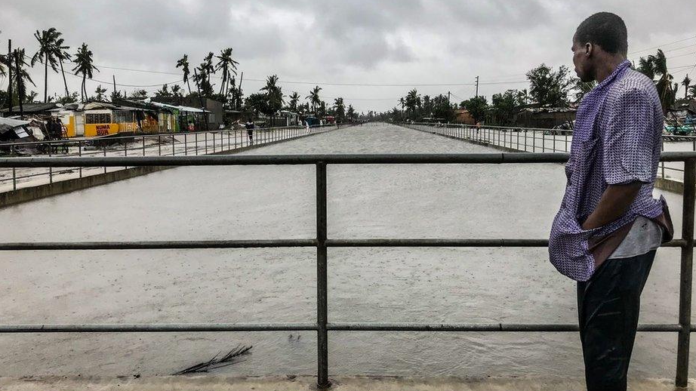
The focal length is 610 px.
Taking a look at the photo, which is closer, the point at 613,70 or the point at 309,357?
the point at 613,70

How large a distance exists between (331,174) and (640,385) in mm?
16476

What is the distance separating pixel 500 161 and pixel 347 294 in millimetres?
3589

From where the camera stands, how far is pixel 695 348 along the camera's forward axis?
4.56 m

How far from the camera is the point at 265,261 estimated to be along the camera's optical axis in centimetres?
736

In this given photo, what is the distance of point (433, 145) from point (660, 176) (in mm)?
24812

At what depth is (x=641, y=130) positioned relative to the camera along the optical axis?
1824 mm

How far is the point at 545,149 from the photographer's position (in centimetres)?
2454

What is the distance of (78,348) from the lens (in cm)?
468

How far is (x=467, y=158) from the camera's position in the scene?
8.45ft

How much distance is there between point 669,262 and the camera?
23.7 ft

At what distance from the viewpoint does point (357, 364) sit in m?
4.31

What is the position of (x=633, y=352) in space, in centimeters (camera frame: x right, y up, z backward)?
(209, -115, -444)

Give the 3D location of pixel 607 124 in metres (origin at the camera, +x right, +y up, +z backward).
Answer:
(0.79, 0.22, -1.86)

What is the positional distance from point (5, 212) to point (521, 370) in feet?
36.5

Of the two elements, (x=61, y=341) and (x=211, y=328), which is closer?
(x=211, y=328)

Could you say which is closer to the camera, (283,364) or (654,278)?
(283,364)

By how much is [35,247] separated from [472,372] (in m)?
2.77

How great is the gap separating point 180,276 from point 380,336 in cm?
278

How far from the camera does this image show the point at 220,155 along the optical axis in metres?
2.72

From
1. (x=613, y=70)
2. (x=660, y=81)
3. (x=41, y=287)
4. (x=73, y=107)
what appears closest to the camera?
(x=613, y=70)

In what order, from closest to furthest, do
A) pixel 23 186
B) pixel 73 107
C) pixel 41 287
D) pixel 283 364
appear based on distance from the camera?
pixel 283 364 < pixel 41 287 < pixel 23 186 < pixel 73 107

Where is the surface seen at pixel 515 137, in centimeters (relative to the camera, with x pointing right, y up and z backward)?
(1135, 397, -4141)
